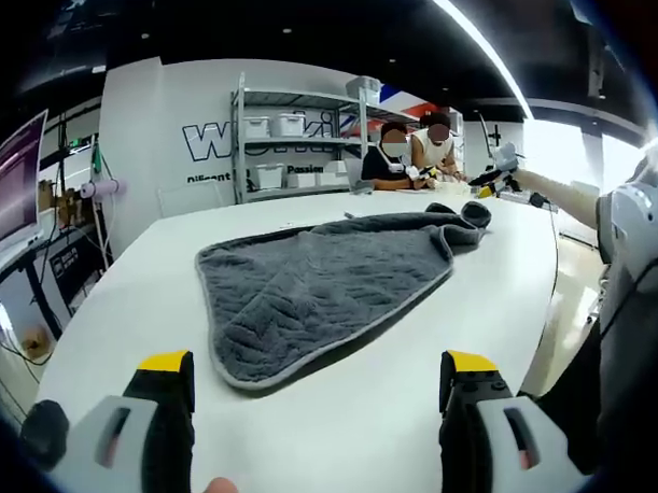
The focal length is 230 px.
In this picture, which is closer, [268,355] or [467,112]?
[268,355]

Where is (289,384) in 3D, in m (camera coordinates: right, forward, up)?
(-0.031, 0.149, -0.105)

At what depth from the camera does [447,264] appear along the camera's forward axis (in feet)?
1.068

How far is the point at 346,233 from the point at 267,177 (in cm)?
236.8

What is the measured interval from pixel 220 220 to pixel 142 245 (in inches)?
12.72

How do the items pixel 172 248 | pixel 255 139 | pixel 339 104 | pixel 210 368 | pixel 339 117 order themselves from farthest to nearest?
pixel 339 117 → pixel 339 104 → pixel 255 139 → pixel 172 248 → pixel 210 368

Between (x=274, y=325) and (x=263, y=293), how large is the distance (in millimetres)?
37

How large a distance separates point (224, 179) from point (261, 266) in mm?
2889

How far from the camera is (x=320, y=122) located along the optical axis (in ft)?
11.052

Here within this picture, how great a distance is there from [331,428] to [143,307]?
29.4 cm

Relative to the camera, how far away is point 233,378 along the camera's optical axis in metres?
0.132

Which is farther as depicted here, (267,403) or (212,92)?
(212,92)

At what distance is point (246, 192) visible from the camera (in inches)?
94.15

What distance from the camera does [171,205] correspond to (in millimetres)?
1627

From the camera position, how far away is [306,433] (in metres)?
0.109

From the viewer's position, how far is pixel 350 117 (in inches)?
141.12

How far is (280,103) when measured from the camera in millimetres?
2715

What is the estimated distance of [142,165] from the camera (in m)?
1.967

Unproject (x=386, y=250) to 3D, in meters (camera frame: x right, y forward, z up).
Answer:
(0.099, 0.388, -0.006)

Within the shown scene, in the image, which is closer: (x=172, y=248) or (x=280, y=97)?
(x=172, y=248)

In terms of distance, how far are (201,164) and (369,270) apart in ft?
9.834

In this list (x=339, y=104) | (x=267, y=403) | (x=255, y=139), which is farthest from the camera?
(x=339, y=104)

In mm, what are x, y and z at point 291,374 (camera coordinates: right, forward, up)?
(-28, 149, -95)
